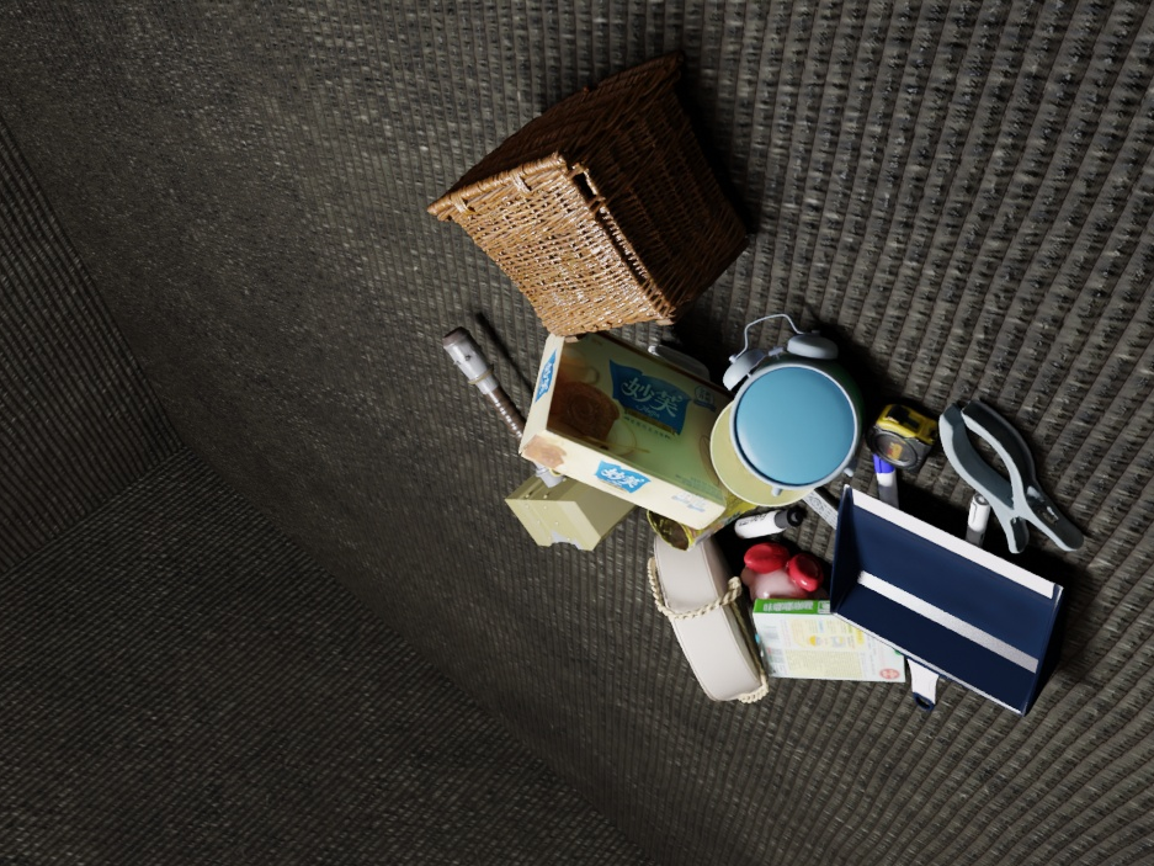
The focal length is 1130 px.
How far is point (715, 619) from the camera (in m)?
1.34
